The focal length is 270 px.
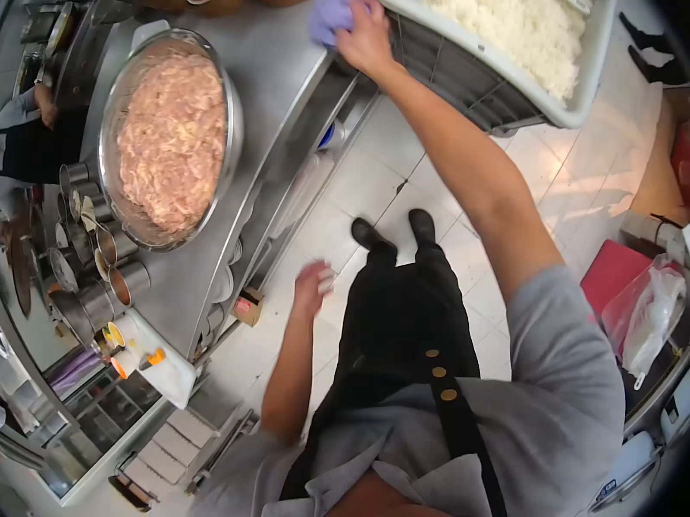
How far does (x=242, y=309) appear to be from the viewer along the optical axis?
122.1cm

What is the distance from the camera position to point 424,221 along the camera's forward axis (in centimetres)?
110.1

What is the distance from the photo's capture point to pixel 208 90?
0.289m

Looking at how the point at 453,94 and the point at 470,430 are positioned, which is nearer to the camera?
the point at 470,430

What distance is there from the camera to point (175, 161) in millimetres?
345

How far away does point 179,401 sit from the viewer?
0.775 metres

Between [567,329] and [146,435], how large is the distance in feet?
6.981

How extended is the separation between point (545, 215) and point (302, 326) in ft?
4.076

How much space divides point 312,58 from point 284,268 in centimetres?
123.8

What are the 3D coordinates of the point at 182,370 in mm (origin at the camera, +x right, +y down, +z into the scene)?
(-507, 366, 683)

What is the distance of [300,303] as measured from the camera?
1.746 feet

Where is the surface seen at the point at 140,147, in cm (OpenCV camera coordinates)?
(-35.8, -19.9, 34.0)

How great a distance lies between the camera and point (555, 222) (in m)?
1.048

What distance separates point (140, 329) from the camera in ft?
2.141

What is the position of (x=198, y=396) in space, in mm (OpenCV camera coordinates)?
(-1451, 1435, 2164)

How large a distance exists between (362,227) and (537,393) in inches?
42.24

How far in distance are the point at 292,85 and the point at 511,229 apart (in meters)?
0.376

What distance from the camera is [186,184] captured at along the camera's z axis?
1.161 ft

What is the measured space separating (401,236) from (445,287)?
64.1cm
